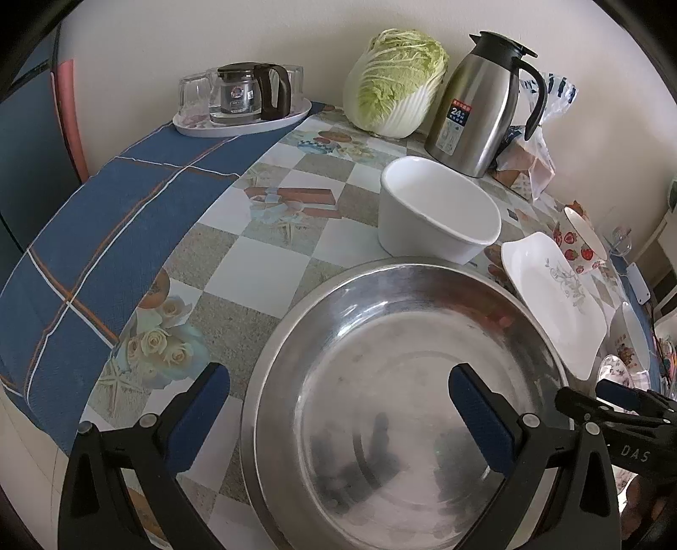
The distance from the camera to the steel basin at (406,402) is 155mm.
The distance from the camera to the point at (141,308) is 158mm.
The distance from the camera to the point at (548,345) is 158mm.
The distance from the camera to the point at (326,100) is 469mm.
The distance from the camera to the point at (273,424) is 119mm.
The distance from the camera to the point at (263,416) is 114mm.
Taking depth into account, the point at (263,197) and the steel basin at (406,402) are 225mm apart.
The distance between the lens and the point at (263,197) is 245mm.
